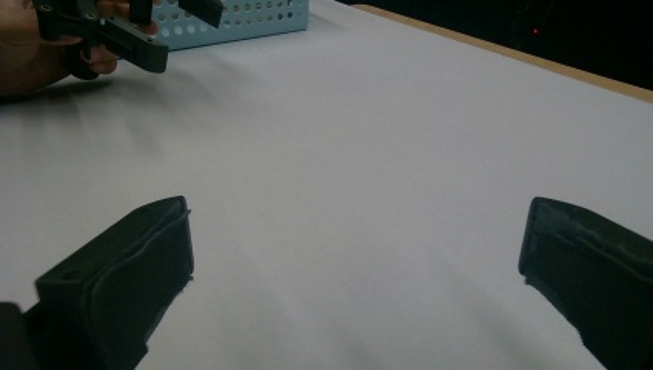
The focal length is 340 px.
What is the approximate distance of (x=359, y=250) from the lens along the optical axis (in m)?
0.176

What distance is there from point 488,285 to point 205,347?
13.2 centimetres

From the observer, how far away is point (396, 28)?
1.658 ft

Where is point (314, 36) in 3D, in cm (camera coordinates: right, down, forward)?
(-1.5, -20.6, 46.3)

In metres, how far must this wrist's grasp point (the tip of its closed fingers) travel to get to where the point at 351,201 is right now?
0.094

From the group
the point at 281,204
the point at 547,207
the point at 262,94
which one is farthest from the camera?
the point at 262,94

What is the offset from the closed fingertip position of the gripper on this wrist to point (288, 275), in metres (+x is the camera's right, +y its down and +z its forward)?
(-0.027, 0.038, 0.051)

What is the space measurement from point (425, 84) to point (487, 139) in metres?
0.108

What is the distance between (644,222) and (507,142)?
0.322 ft

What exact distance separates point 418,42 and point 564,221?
1.434 feet

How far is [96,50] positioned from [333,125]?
210 mm

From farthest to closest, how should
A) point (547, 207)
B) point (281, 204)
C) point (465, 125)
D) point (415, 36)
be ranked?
point (415, 36)
point (465, 125)
point (281, 204)
point (547, 207)

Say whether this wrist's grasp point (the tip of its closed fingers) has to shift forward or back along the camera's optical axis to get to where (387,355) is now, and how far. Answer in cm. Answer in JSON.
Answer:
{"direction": "forward", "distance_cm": 2.3}

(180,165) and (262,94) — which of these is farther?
(262,94)

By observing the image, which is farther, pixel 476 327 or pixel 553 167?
pixel 553 167

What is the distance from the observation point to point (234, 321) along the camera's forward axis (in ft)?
0.473

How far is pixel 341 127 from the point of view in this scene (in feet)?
0.899

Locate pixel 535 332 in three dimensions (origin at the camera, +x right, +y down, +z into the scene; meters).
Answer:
(0.090, 0.064, 0.144)

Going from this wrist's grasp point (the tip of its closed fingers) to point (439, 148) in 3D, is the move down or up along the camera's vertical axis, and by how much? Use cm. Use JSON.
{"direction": "up", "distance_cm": 3.4}

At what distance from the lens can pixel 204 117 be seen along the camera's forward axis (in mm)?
279

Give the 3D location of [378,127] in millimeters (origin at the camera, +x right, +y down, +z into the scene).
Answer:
(43, -47, 276)

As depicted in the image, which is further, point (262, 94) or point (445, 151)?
point (262, 94)

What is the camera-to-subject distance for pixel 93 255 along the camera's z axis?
6.0cm

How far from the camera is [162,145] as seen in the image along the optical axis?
0.247 metres

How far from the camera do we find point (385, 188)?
216 millimetres

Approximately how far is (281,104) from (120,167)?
0.139 metres

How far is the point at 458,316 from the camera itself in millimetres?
149
